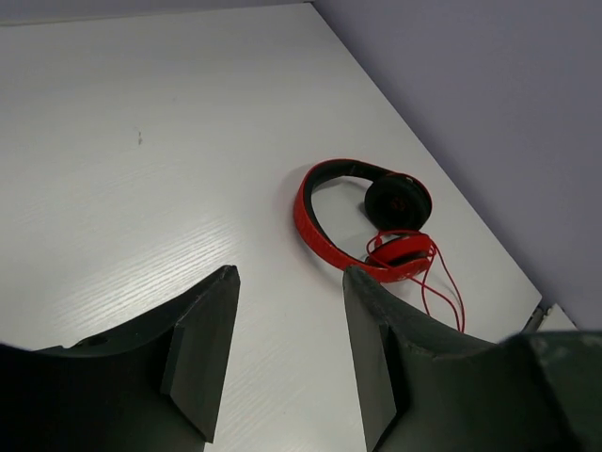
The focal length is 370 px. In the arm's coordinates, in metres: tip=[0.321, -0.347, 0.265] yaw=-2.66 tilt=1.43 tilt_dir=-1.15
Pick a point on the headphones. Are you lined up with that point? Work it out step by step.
Headphones: pixel (398, 204)
Going straight down, the gripper lands at: (188, 370)
Gap right in the picture: about 0.237 m
Gap up in the picture: about 0.219 m
Picture right, in the arm's axes = (cos(yaw), sin(yaw)) = (cos(-2.66), sin(-2.66)) = (-0.886, -0.463)
Picture up, in the arm's axes = (-sin(yaw), cos(yaw)) = (0.463, -0.886)
Move = gap right * picture right + gap up * picture up = 0.237 * (-0.886, -0.463) + 0.219 * (0.463, -0.886) = (-0.109, -0.304) m
Goal = tip + move = (0.321, -0.347) + (-0.109, -0.304) = (0.212, -0.651) m
Distance to move = sqrt((-0.109)^2 + (-0.304)^2) = 0.323 m
Lined up (within 0.02 m)? 0.323 >= 0.02, so no
